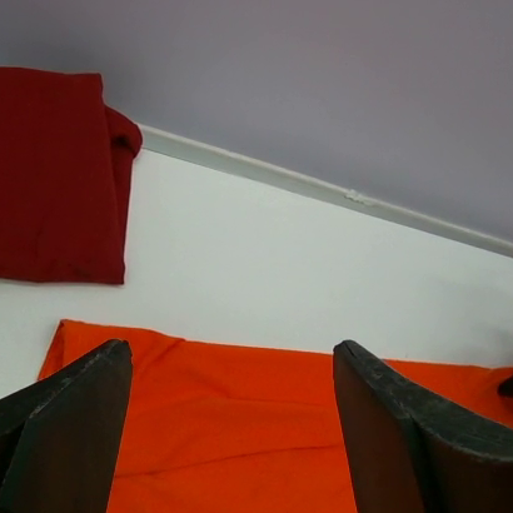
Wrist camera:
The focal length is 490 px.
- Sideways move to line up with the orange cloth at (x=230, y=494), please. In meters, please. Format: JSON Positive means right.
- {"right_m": -0.012}
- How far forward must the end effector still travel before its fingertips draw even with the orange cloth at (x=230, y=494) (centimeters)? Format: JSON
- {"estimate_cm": 4.8}
